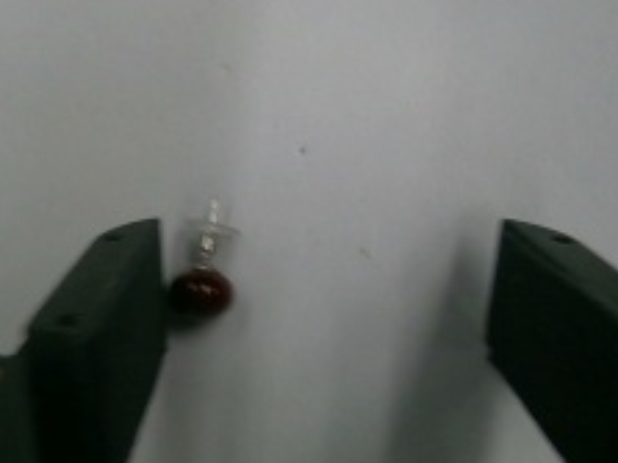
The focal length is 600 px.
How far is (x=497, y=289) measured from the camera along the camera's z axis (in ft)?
0.300

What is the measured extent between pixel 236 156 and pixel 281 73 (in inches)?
0.74

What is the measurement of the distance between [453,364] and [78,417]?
0.227ft

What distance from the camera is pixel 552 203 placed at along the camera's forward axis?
4.53 inches

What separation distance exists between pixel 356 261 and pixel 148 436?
0.050 metres

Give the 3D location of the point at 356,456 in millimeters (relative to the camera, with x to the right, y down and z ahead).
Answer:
(8, 40, 108)

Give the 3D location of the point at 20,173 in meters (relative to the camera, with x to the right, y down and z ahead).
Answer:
(-0.057, -0.011, 0.114)

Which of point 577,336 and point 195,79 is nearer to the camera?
point 577,336

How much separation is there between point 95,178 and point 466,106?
0.073 m

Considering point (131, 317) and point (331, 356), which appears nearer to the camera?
point (131, 317)

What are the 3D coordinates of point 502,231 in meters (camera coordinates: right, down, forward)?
(0.028, 0.000, 0.090)

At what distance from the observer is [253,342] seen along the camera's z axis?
110 mm

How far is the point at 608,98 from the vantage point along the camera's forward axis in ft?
0.388

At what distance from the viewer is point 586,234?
114mm

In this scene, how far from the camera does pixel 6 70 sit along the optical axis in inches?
4.62

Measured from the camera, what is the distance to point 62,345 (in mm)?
62

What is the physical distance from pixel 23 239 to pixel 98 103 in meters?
0.030

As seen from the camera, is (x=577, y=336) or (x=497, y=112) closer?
(x=577, y=336)

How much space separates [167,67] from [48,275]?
0.047m

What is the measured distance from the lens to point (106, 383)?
0.217ft

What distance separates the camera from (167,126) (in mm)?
116
